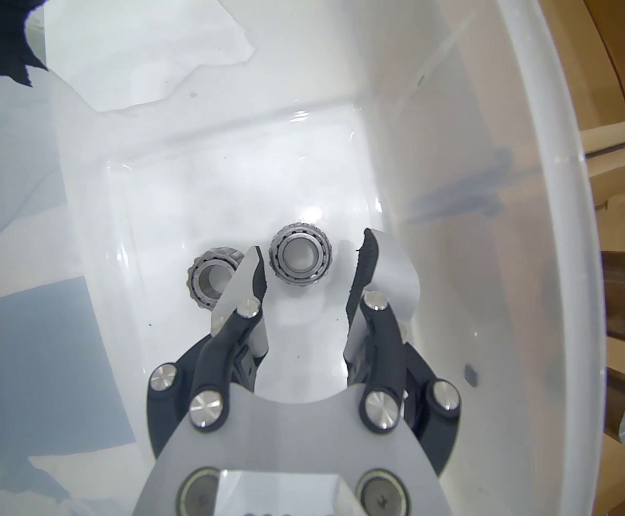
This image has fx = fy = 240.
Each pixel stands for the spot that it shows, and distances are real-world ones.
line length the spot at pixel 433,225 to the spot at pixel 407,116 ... 52 millimetres
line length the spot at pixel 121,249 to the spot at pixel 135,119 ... 84 millimetres
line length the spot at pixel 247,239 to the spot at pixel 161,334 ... 84 millimetres
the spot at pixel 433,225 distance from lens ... 104 millimetres
